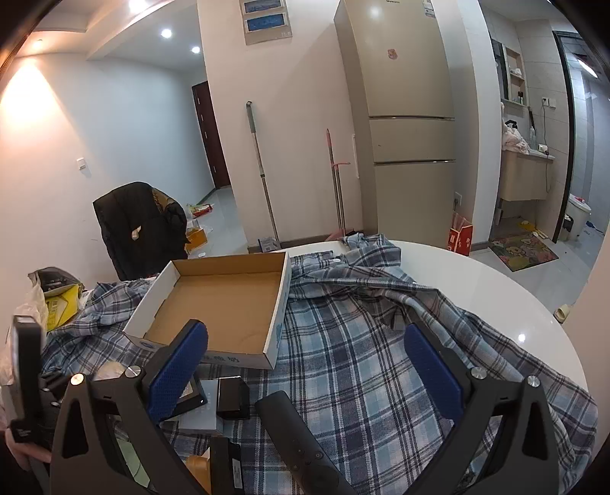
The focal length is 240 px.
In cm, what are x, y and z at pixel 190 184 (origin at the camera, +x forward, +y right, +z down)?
(332.2, -181.7, -112.0)

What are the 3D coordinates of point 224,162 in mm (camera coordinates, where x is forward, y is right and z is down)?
(4005, -1502, -1737)

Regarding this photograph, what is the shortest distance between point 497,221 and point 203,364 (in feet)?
8.012

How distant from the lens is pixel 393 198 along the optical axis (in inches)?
48.40

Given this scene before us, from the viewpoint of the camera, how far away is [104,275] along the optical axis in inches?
59.03

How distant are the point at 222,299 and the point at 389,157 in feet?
3.636

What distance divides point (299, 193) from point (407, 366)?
1.584 metres

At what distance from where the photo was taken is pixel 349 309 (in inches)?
12.31

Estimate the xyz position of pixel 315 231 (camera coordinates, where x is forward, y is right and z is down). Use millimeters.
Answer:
(1859, 91, -181)

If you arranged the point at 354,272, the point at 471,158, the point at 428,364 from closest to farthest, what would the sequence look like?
1. the point at 428,364
2. the point at 354,272
3. the point at 471,158

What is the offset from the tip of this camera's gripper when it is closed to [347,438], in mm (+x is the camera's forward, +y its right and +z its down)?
(39, 40, 137)

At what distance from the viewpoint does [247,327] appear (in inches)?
12.09

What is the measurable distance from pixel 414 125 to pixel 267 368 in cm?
126.0

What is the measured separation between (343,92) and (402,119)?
0.570m

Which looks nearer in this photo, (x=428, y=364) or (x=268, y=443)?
(x=428, y=364)

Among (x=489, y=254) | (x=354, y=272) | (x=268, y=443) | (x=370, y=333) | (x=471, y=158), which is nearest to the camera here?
(x=268, y=443)

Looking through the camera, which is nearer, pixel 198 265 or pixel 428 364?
pixel 428 364

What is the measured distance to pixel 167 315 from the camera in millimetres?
340

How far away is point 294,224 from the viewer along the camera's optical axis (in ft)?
5.993

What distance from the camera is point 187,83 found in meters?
3.034

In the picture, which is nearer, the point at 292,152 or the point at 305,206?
the point at 292,152

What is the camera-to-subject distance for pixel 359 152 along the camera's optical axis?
1.427 metres

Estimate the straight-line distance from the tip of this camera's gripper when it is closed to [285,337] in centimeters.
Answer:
17.8

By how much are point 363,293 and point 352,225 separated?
60.51 inches

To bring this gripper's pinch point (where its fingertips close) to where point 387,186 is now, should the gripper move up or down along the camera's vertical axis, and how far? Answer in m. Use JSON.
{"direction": "up", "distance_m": 0.407}

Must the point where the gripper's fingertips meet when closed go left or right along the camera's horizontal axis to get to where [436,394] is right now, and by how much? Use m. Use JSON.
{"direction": "right", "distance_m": 0.049}

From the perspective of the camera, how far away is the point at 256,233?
187.0 centimetres
